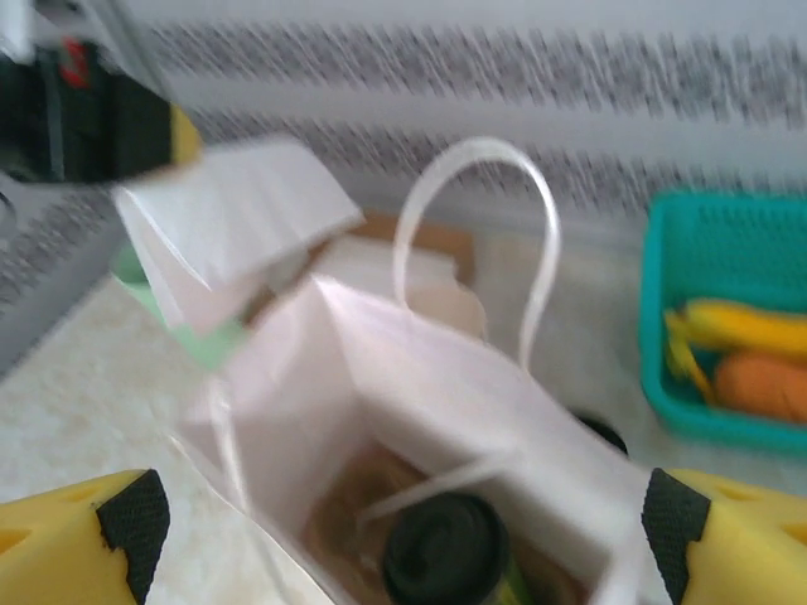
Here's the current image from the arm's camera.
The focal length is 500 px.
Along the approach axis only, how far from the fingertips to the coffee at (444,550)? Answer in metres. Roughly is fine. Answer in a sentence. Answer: Moving straight along its axis, the tool tip reaches the level of the coffee at (444,550) after 0.15 metres.
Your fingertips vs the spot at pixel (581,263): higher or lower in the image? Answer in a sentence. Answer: In the image, the fingertips appear lower than the spot at pixel (581,263).
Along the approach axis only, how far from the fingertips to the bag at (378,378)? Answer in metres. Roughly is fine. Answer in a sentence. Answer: Moving straight along its axis, the tool tip reaches the level of the bag at (378,378) after 0.23 metres.
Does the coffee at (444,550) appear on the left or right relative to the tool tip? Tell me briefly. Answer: The coffee at (444,550) is positioned to the gripper's right.
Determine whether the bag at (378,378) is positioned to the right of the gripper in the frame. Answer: no
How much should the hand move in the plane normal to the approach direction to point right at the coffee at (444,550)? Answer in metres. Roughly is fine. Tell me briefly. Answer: You'd move 0.03 metres to the right and 0.20 metres down.
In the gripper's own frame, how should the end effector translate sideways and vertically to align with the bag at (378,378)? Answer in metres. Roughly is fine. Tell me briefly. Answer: Go 0.02 metres to the left and 0.13 metres down.
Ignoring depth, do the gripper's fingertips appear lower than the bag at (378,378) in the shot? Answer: Yes.
